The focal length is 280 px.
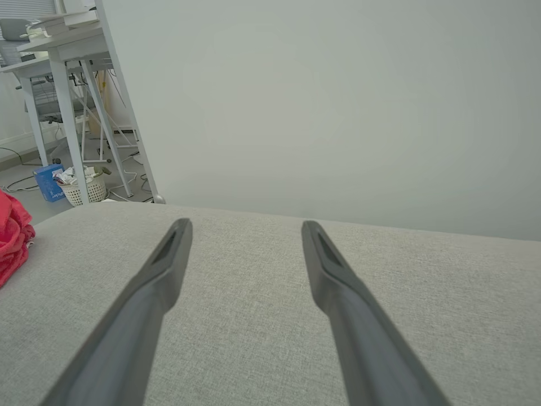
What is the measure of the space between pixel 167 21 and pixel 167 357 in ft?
2.13

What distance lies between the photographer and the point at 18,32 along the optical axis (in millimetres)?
1947

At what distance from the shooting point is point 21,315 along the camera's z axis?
0.28 m

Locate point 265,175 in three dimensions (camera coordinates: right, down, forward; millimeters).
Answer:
(-13, -67, 673)

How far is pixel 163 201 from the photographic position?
2.822 ft

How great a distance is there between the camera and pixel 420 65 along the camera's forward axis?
1.546ft

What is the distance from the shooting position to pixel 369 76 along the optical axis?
502 millimetres

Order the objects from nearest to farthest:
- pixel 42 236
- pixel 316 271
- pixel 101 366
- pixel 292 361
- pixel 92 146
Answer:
pixel 101 366
pixel 316 271
pixel 292 361
pixel 42 236
pixel 92 146

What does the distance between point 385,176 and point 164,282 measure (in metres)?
0.56

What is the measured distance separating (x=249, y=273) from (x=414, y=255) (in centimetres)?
19.4

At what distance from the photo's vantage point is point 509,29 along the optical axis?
0.41 metres

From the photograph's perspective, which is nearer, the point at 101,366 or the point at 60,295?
the point at 101,366

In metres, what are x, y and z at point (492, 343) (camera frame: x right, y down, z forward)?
(0.175, 0.111, 0.234)

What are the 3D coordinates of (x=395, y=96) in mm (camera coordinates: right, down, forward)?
(215, -184, 504)

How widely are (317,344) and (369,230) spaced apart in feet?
0.71

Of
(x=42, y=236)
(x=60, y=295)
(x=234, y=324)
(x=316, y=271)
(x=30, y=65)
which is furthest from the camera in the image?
(x=30, y=65)

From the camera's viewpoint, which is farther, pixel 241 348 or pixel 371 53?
pixel 371 53

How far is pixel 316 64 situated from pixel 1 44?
9.212 ft

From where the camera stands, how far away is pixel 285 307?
0.27 metres

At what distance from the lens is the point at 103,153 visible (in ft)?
7.38

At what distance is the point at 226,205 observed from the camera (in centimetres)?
76.5

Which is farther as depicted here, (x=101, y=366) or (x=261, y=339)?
(x=261, y=339)

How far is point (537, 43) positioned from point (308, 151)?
37.4cm
